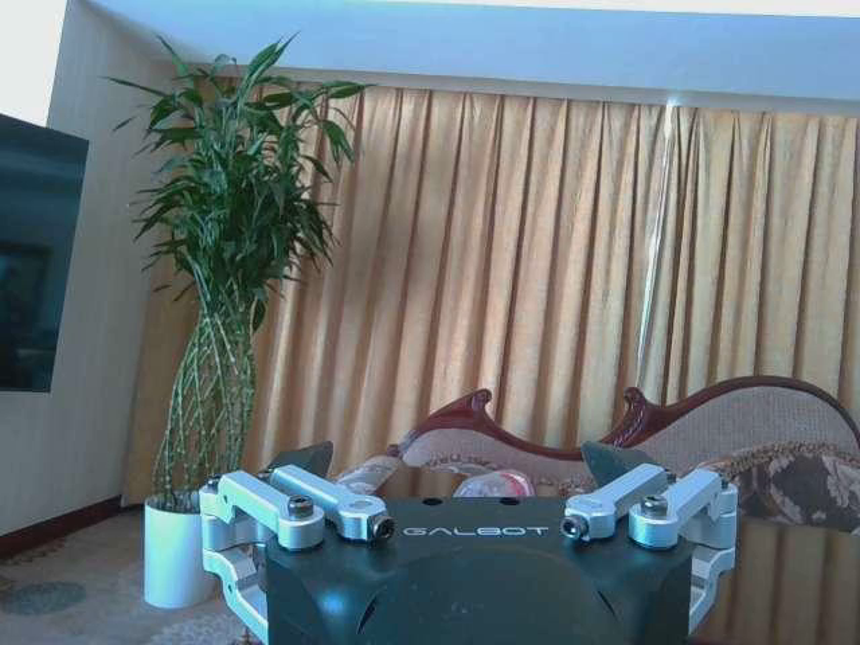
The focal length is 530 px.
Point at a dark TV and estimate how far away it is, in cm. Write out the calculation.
Location: (43, 160)
Edges: (44, 128), (44, 391)
Span in the image = 391 - 128 = 263 px
True span: about 93.6 cm
Distance = focal length * true span / span in the image = 530 * 93.6 / 263 = 188.6 cm
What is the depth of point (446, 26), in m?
2.014
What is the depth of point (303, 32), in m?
2.182
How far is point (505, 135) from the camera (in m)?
2.637
